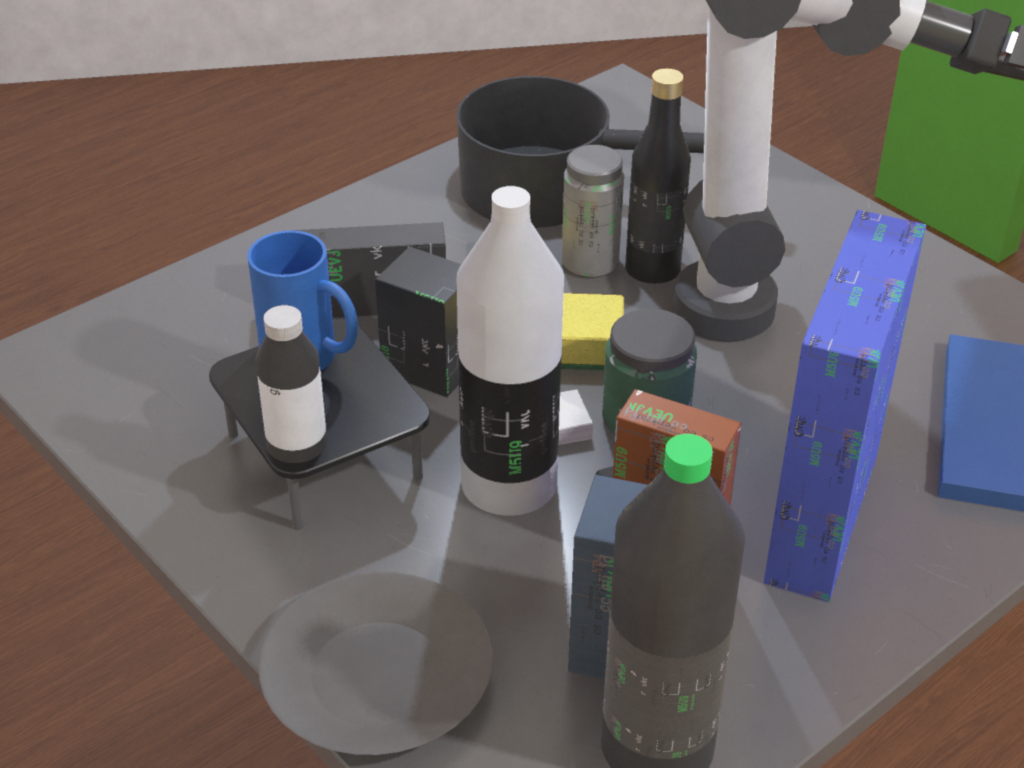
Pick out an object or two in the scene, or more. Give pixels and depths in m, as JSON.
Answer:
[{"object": "bottle", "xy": [659, 187], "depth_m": 1.592}]

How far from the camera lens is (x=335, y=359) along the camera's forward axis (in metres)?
1.450

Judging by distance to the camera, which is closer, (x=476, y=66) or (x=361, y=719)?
(x=361, y=719)

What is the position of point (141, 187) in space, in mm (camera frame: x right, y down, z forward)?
(-767, -407, 3268)

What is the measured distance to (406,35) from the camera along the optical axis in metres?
3.663

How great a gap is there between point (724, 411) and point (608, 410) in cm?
12.1

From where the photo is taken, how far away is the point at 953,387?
1.515m

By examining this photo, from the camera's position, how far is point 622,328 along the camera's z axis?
1445 millimetres

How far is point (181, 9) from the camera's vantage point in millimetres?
3536

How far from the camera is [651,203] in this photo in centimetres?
160.7

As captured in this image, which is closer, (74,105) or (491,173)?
(491,173)

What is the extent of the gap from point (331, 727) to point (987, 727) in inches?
52.03

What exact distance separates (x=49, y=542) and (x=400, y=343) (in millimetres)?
1202

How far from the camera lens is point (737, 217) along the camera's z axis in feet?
4.970

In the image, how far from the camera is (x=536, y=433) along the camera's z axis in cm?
135.4

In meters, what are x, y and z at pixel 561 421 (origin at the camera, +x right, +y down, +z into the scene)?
(0.046, 0.035, 1.474)

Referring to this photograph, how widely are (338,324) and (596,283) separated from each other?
316mm
